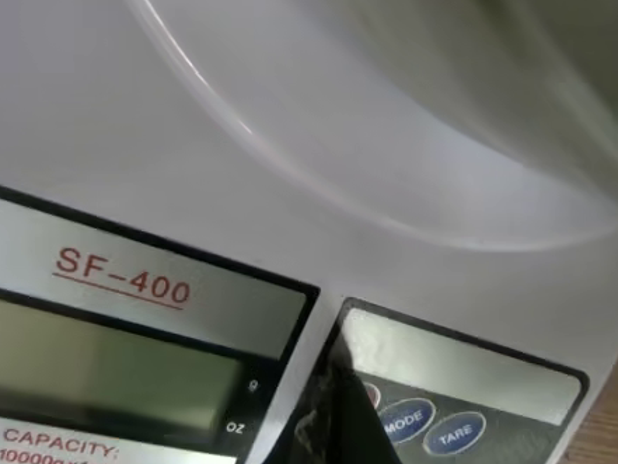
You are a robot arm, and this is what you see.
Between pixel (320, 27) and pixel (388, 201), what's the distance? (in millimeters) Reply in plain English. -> Pixel (320, 27) and pixel (388, 201) sit about 32 mm from each other.
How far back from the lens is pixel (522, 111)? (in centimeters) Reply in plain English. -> The estimated depth of pixel (522, 111) from the camera is 8.7 cm.
